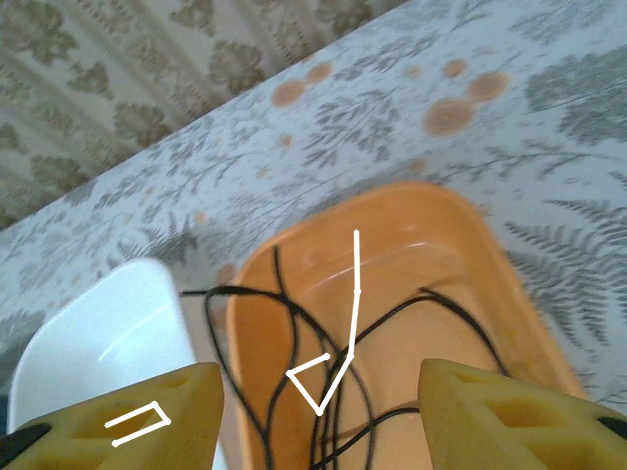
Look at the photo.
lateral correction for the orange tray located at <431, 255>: right by 3.2 in
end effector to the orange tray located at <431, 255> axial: 6.6 in
